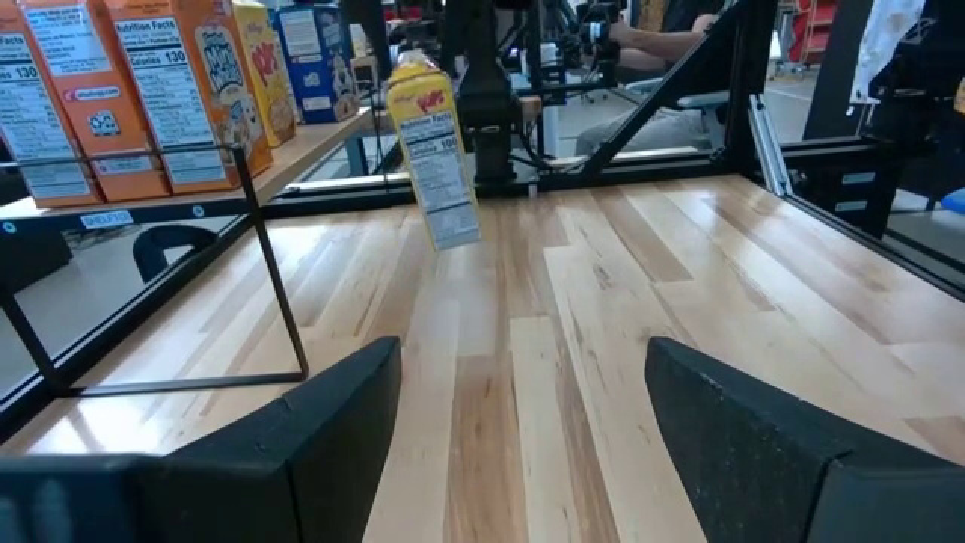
(1) Longest visible extent of the held box @ (430,151), in millimeters?
Solution: about 128 millimeters
(2) What's the minimum gripper opening that fits around the held box @ (430,151), in millimeters?
Solution: about 38 millimeters
(3) Estimate the camera's range to the held box @ (430,151). Use millimeters.
Solution: about 325 millimeters
